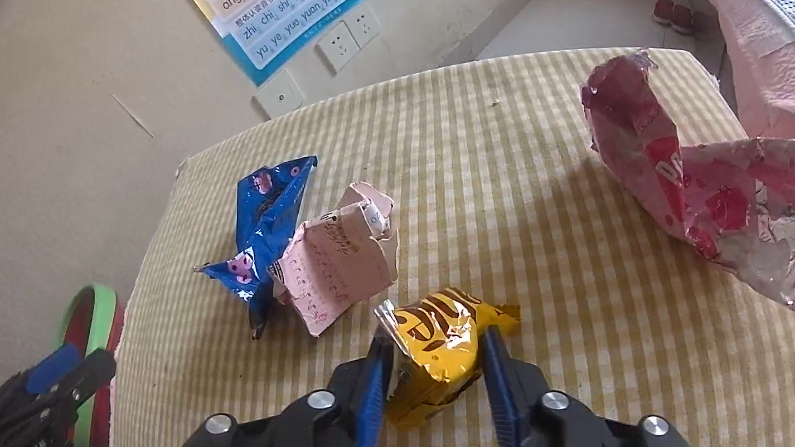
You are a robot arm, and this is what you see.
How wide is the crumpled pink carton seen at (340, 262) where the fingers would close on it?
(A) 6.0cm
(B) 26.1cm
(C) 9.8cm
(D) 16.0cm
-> A
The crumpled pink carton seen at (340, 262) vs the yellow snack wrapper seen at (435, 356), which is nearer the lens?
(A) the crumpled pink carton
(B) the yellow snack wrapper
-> B
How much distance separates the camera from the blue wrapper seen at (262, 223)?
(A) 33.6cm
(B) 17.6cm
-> B
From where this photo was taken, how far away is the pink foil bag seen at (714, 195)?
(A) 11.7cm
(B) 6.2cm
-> A
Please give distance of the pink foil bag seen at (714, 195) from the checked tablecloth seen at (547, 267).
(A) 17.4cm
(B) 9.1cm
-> B
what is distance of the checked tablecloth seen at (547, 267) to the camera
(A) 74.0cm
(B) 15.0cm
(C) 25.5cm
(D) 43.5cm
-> B
